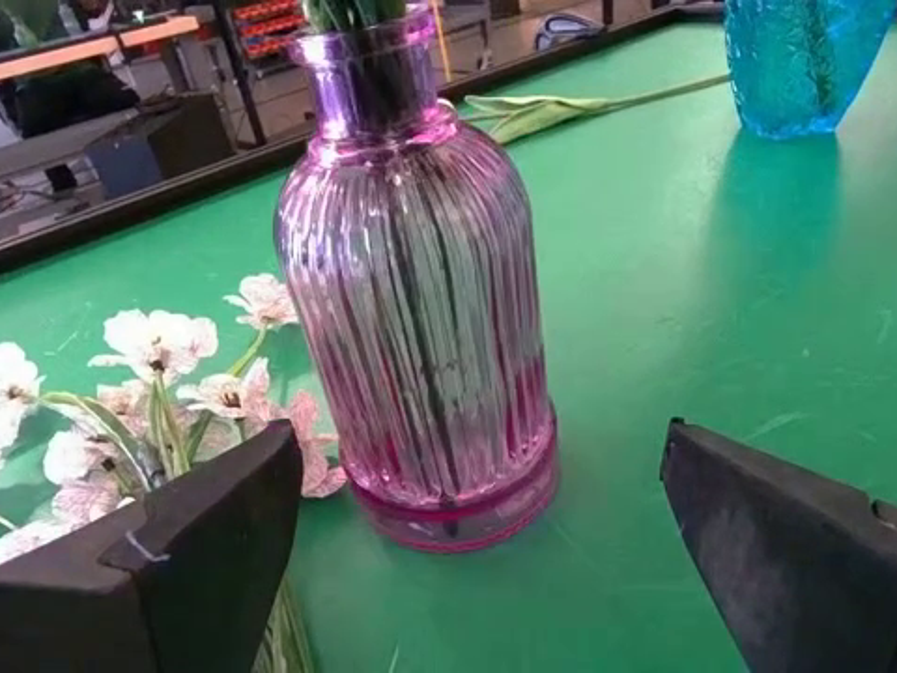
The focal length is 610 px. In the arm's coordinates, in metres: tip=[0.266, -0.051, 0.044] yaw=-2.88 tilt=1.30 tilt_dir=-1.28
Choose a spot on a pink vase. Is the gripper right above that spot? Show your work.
Pink vase: pixel (404, 214)
Spot straight below the gripper: (507, 631)
Gap right in the picture ~ -0.013 m
Gap up in the picture ~ 0.042 m
Picture right, in the arm's axes = (cos(yaw), sin(yaw)) = (cos(-2.88), sin(-2.88)) = (-0.966, -0.259)
Picture up, in the arm's axes = (-sin(yaw), cos(yaw)) = (0.259, -0.966)
Move = gap right * picture right + gap up * picture up = -0.013 * (-0.966, -0.259) + 0.042 * (0.259, -0.966) = (0.023, -0.037) m
Target = tip + move = (0.266, -0.051) + (0.023, -0.037) = (0.289, -0.088) m
Distance to move = sqrt(0.023**2 + (-0.037)**2) = 0.044 m
Lined up (within 0.02 m)? 0.044 >= 0.02, so no
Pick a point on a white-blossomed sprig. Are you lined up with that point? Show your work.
White-blossomed sprig: pixel (142, 432)
Spot straight below the gripper: (507, 631)
Gap right in the picture ~ -0.104 m
Gap up in the picture ~ 0.056 m
Picture right, in the arm's axes = (cos(yaw), sin(yaw)) = (cos(-2.88), sin(-2.88)) = (-0.966, -0.259)
Picture up, in the arm's axes = (-sin(yaw), cos(yaw)) = (0.259, -0.966)
Move = gap right * picture right + gap up * picture up = -0.104 * (-0.966, -0.259) + 0.056 * (0.259, -0.966) = (0.115, -0.027) m
Target = tip + move = (0.266, -0.051) + (0.115, -0.027) = (0.381, -0.078) m
Distance to move = sqrt(0.115**2 + (-0.027)**2) = 0.118 m
Lined up (within 0.02 m)? 0.118 >= 0.02, so no
